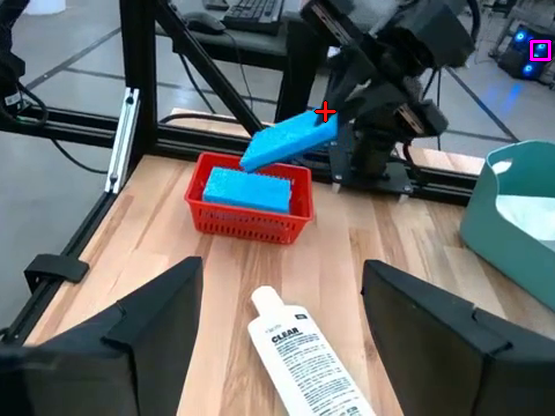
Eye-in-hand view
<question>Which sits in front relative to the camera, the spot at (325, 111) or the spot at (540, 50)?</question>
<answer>spot at (325, 111)</answer>
